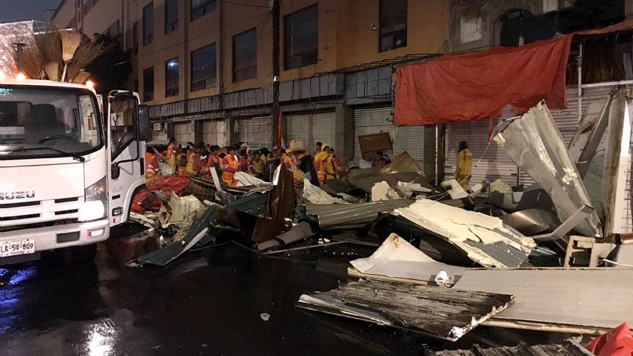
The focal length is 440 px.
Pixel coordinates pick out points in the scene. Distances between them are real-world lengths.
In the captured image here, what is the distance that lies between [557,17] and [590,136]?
19.8 ft

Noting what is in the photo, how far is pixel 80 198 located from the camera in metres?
5.34

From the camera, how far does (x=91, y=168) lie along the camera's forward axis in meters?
5.42

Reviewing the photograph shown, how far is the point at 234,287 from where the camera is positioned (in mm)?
5484

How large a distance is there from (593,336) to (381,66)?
10408mm

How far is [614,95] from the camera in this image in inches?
188

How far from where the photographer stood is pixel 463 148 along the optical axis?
10.6 m

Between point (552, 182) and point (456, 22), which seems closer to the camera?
point (552, 182)

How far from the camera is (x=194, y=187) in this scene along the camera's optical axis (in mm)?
9672

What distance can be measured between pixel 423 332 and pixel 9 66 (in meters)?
6.90

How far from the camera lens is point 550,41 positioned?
7789mm

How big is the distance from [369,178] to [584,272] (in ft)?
18.9

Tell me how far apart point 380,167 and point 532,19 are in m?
5.26

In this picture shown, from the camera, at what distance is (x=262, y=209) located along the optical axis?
7.54 meters

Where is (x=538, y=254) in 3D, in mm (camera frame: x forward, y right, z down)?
(5422, 2759, 955)

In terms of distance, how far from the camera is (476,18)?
11266mm

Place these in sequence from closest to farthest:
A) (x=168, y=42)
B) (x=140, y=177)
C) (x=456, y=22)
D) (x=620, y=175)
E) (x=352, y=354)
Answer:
1. (x=352, y=354)
2. (x=620, y=175)
3. (x=140, y=177)
4. (x=456, y=22)
5. (x=168, y=42)

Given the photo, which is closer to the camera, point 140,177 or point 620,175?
point 620,175

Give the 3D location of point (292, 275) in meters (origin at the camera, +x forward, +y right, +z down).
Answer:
(6.00, -0.33, 1.33)

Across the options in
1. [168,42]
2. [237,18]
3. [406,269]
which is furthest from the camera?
[168,42]

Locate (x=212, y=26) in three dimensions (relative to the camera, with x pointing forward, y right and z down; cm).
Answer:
(2259, -539, -784)

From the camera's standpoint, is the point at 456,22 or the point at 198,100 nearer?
the point at 456,22

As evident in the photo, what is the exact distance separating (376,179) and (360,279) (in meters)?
4.27
